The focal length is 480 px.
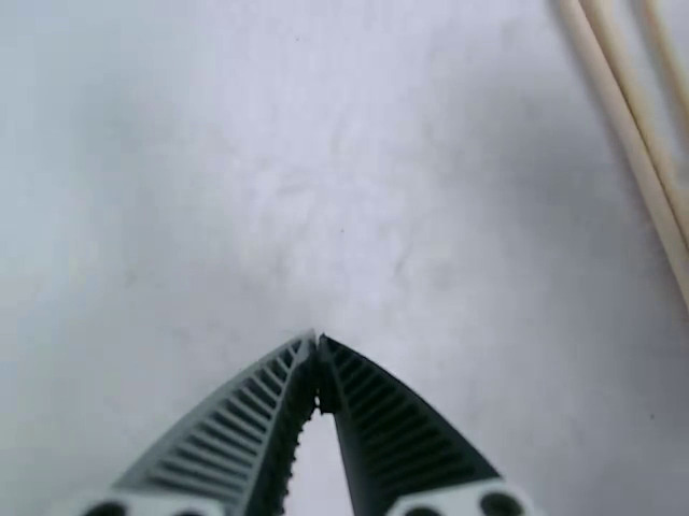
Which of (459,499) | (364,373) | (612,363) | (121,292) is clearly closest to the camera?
(459,499)

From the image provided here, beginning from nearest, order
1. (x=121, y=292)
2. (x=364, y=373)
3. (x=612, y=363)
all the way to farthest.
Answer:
(x=364, y=373)
(x=612, y=363)
(x=121, y=292)

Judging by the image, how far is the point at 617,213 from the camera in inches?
6.14

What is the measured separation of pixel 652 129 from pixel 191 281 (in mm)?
163

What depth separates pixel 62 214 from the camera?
186 mm

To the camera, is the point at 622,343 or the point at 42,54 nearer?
the point at 622,343

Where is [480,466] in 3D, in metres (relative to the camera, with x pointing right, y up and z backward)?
(0.023, -0.036, -0.084)

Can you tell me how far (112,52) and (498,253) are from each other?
167 millimetres

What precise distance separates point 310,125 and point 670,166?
11.9 centimetres

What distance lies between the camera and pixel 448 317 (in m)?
0.160

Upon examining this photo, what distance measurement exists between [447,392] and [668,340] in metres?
0.069

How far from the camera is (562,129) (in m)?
0.162

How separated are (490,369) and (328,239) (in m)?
0.069

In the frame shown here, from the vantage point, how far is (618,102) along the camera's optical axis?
0.525 ft

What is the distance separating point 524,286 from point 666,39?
0.097 m

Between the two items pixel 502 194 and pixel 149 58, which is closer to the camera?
pixel 502 194

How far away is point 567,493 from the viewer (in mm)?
149

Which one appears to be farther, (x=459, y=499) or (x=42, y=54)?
(x=42, y=54)

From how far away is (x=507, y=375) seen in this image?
0.156 meters

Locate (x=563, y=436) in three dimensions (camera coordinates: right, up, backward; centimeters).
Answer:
(6.7, -5.5, -15.1)

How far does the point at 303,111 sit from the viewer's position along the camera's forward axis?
17.8 centimetres

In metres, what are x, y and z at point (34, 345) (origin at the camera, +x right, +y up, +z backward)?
(-0.115, -0.032, -0.180)

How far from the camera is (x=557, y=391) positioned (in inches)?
6.02
